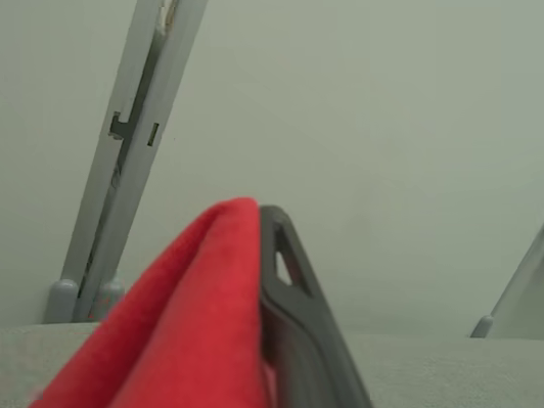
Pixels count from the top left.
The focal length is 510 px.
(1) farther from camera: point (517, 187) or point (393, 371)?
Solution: Point (517, 187)
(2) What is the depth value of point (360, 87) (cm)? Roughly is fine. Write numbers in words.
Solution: Eighty-one centimetres
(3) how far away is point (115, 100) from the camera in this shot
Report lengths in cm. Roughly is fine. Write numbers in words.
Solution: Sixty-six centimetres
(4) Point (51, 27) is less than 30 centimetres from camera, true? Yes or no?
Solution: No
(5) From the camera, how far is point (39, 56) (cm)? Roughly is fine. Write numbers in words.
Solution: Fifty-nine centimetres
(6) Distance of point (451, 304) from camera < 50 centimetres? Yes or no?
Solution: No
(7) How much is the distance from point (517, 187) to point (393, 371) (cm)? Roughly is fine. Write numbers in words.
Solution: Sixty-nine centimetres
